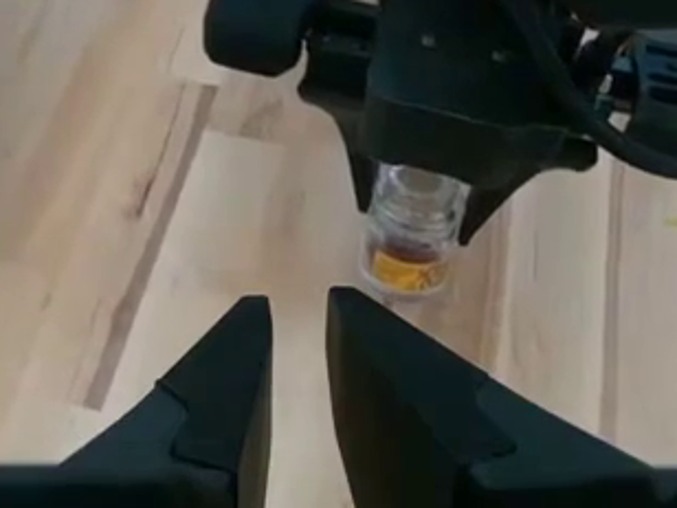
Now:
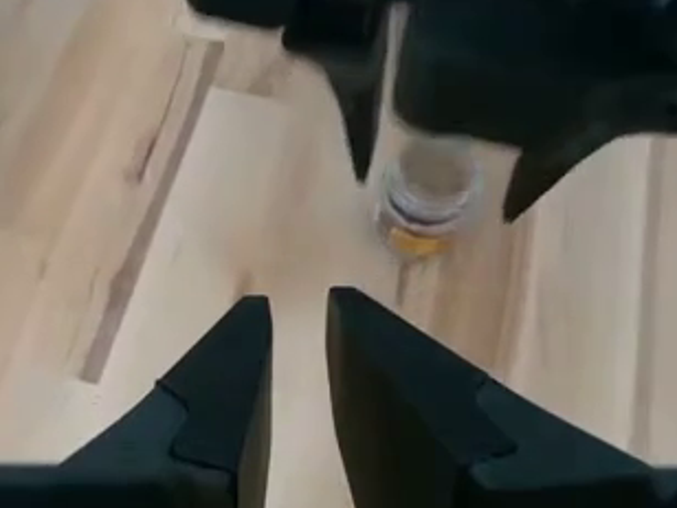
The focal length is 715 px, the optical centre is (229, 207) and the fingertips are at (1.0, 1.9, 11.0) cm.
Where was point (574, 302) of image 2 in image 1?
[545, 326]
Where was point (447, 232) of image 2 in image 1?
[427, 263]
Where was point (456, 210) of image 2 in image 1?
[435, 243]
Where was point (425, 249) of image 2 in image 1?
[407, 280]
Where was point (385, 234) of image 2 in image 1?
[371, 266]
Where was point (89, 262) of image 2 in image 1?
[91, 294]
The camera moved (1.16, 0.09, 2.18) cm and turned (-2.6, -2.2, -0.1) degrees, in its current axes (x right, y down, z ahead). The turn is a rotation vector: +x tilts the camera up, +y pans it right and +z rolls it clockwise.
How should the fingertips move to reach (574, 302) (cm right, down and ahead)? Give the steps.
Match in image 1: (545, 326)
Lens distortion: small
With the camera's turn undone = (545, 326) rotated by (2.6, 2.2, 0.1) degrees = (576, 295)
Parallax in y = 295 - 302 = -7 px, too small to triangulate
Depth by eye ≈ 31.9 cm
Right of the camera = (x - centre x) · depth / focal length = (574 - 229) · 31.9 / 715 = 15.4 cm
Down from the camera = (y - centre y) · depth / focal length = (302 - 207) · 31.9 / 715 = 4.2 cm
From the fingertips = (right, down, depth) - fingertips = (15.4, 4.2, 31.9) - (1.0, 1.9, 11.0) = (14.4, 2.3, 20.9) cm
Between the fingers? no
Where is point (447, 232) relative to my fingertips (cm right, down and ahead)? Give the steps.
Match in image 1: (427, 263)
Lens distortion: small, but the shift is too small to rely on once the turn is undone
Depth by eye ≈ 30.7 cm
Right of the camera = (x - centre x) · depth / focal length = (447 - 229) · 30.7 / 715 = 9.4 cm
Down from the camera = (y - centre y) · depth / focal length = (232 - 207) · 30.7 / 715 = 1.1 cm
From the fingertips = (right, down, depth) - fingertips = (9.4, 1.1, 30.7) - (1.0, 1.9, 11.0) = (8.4, -0.8, 19.7) cm
Between the fingers? no
